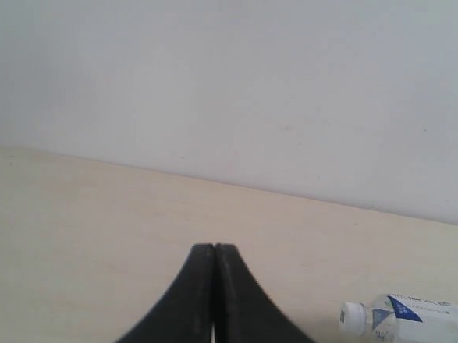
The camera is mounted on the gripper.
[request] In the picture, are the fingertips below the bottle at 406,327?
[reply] no
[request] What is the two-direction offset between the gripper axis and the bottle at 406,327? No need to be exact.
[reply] right 18 centimetres, down 20 centimetres
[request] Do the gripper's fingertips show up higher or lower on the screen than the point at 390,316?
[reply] higher
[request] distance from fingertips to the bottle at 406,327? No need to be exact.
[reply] 33 centimetres
